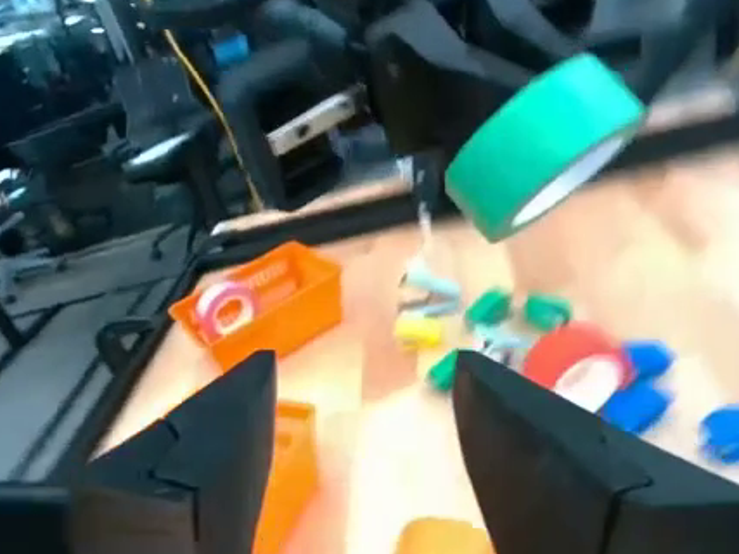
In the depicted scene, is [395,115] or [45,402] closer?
[395,115]

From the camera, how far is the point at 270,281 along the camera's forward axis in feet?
1.99

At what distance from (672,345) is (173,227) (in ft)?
11.63

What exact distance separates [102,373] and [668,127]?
88.59 inches

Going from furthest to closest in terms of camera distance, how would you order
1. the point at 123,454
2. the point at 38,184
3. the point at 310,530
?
the point at 38,184 → the point at 310,530 → the point at 123,454

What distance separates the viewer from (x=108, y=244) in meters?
3.63

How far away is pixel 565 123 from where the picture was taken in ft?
0.54

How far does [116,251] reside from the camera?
360.4cm

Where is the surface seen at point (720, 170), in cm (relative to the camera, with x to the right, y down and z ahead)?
(36.0, -11.0, 61.5)

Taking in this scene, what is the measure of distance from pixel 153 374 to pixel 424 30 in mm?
468

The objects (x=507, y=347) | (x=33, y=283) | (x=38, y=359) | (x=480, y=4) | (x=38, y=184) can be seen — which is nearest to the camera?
(x=480, y=4)

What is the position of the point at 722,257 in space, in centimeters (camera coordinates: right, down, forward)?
(28.8, -1.6, 48.9)

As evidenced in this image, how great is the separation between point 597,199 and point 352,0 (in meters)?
0.47

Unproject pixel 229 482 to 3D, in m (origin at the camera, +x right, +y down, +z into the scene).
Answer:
(-0.018, 0.026, 0.068)

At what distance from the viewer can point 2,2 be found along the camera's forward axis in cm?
319.1

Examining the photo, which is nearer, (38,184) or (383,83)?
(383,83)

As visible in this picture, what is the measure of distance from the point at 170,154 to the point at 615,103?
2007 mm

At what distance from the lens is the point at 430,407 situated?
423 millimetres

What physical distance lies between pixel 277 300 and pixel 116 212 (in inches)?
131.64

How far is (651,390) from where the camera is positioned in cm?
36.1

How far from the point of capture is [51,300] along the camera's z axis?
319.2 centimetres

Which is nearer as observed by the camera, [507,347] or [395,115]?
[395,115]

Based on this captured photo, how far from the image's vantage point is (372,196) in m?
0.79
